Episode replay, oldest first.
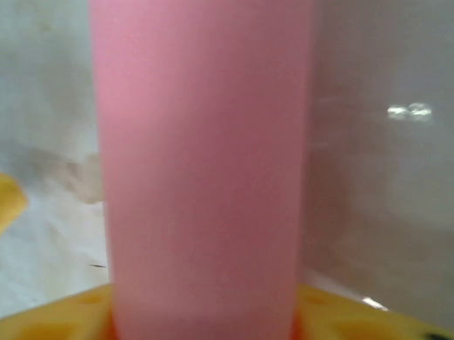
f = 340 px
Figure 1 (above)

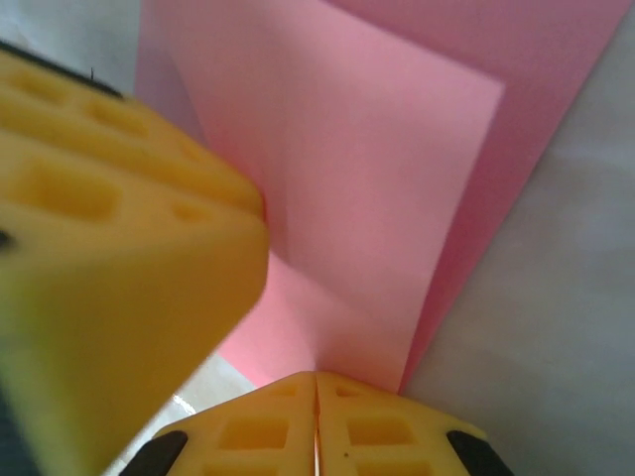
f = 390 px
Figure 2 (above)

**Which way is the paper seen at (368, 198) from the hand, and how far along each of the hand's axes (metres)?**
It needs 0.009m right, 0.047m up and 0.003m forward.

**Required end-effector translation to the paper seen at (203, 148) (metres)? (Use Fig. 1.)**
Roughly 0.001m left, 0.050m up and 0.013m back.

